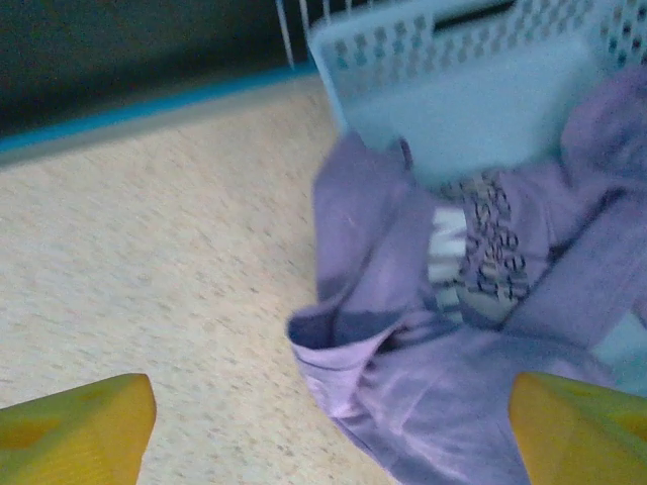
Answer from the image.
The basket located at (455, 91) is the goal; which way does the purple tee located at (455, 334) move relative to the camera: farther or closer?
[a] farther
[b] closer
a
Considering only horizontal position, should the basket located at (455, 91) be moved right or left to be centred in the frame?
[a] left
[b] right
a
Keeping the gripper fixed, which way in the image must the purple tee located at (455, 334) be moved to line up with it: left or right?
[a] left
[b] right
a
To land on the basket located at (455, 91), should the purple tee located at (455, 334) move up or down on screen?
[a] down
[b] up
b
